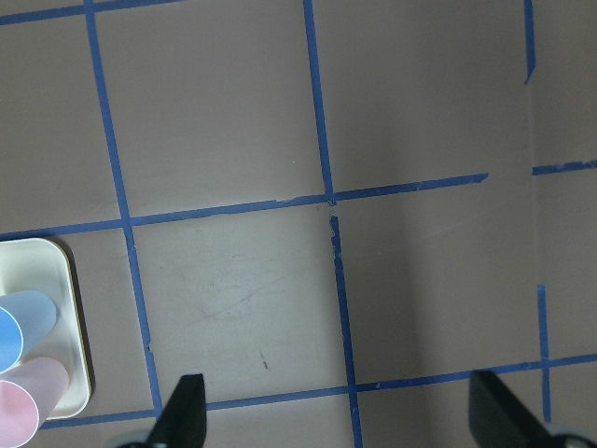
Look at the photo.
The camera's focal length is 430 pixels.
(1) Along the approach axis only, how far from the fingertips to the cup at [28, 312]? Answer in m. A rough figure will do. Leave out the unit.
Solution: 0.30
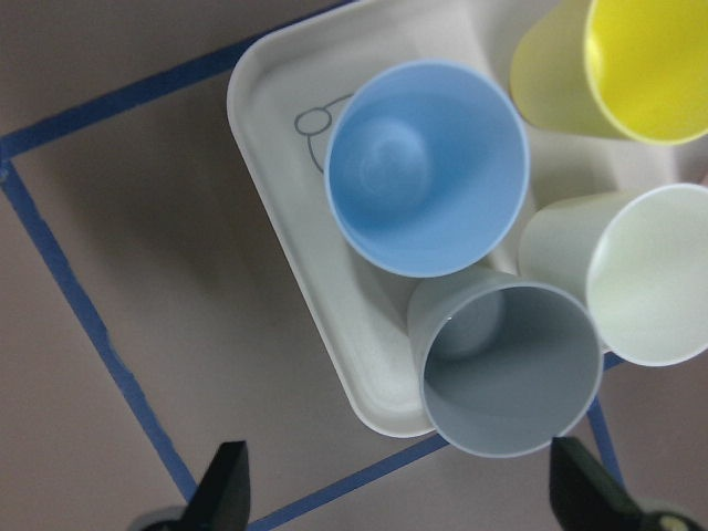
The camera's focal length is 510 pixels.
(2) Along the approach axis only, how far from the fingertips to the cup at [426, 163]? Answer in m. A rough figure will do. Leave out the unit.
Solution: 0.09
